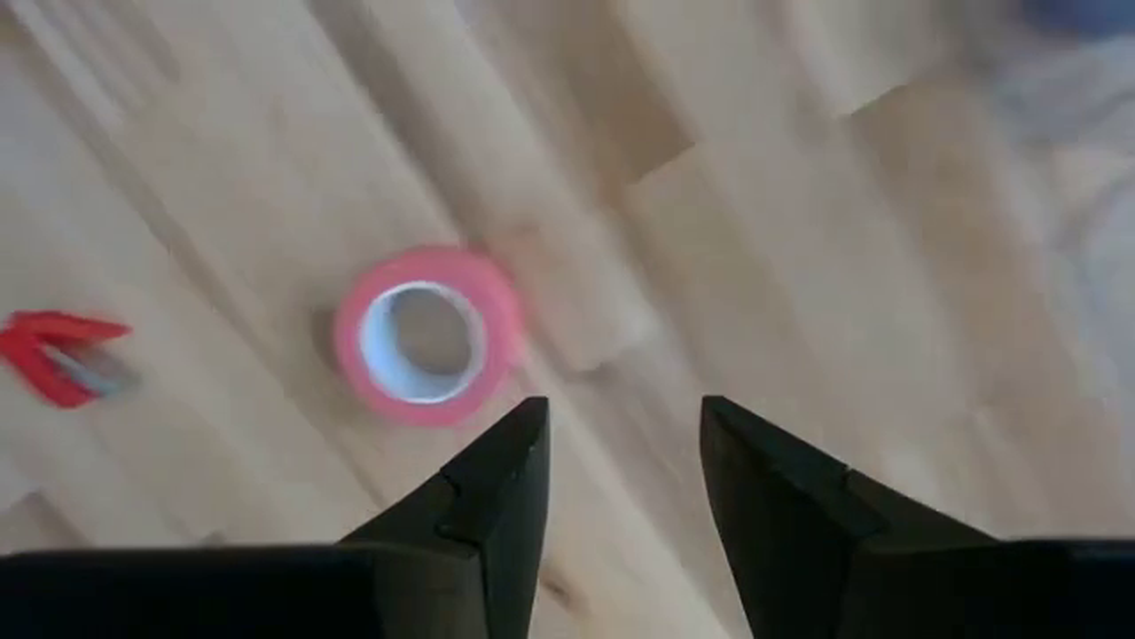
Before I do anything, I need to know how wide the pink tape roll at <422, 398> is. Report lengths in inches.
Approximately 2.6in.
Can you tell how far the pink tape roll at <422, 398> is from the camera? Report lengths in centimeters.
Approximately 20.3cm.
